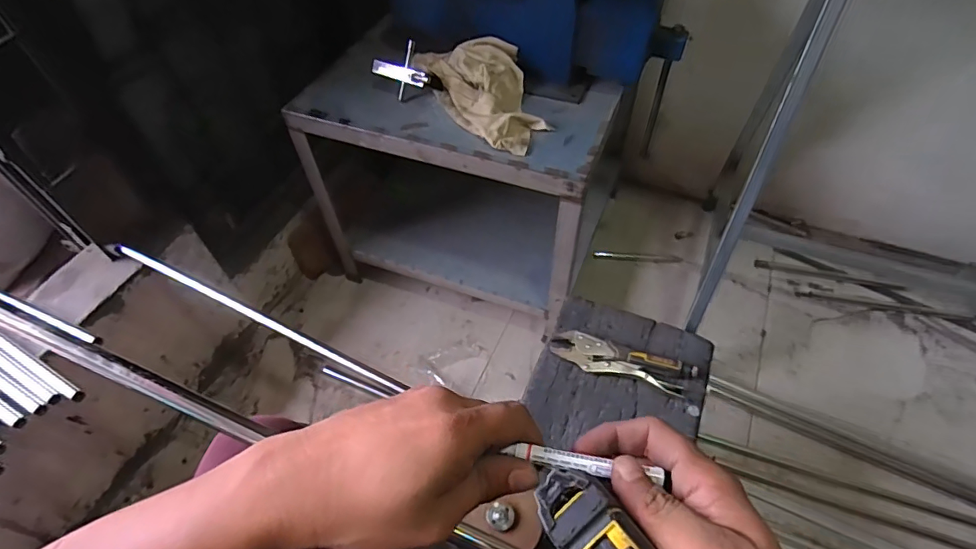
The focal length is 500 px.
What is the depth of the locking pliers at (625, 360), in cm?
77.2
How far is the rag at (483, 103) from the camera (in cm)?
94.6
